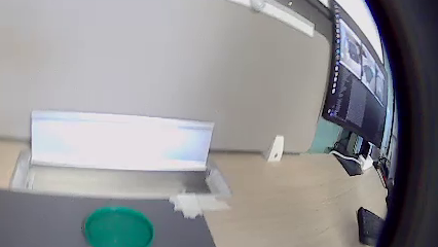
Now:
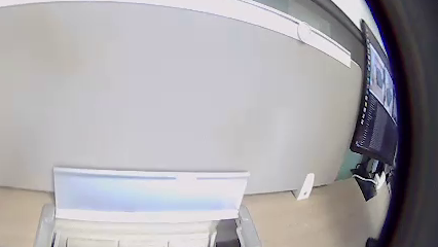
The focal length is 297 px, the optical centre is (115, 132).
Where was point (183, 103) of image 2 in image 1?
[147, 54]
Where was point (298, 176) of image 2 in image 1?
[266, 138]
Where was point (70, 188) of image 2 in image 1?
[46, 133]
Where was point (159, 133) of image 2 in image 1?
[127, 80]
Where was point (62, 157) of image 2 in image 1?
[40, 104]
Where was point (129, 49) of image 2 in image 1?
[102, 8]
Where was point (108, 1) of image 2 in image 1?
out of view
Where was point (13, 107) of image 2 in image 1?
[2, 57]
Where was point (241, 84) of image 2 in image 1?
[199, 40]
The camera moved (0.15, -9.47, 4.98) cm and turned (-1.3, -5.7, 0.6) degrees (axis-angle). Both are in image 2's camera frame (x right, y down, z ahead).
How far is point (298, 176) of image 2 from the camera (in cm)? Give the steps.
In image 1: (266, 138)
Lens distortion: too large to triangulate
Estimated depth ≈ 45.8 cm
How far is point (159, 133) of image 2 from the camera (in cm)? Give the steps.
In image 1: (127, 80)
Lens distortion: small
Without the rotation = (127, 80) rotated by (1.3, 5.7, -0.6) degrees = (156, 72)
Shift in y = 72 - 133 = -61 px
Pixels from centre = 72 - 132 = -60 px
Depth = (focal length × move down - pixels from centre × move ahead) / shift = (297 × (-9.47) - (-60) × 4.98) / (-61) = (-2812.59 - (-298.8)) / (-61) = -2513.79 / (-61) = 41.2 cm
